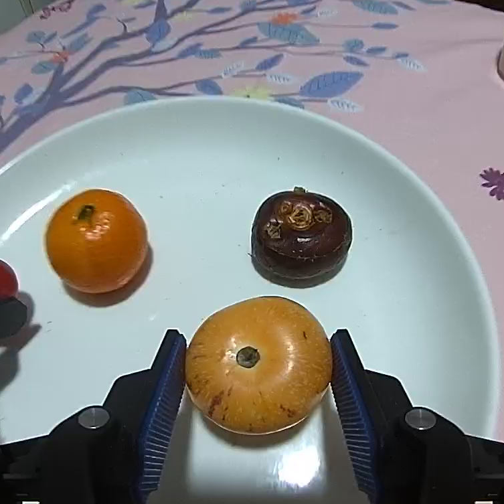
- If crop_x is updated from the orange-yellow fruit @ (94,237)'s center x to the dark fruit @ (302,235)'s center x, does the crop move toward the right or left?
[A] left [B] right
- [B] right
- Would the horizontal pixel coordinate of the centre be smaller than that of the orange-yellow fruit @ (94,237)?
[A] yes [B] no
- [B] no
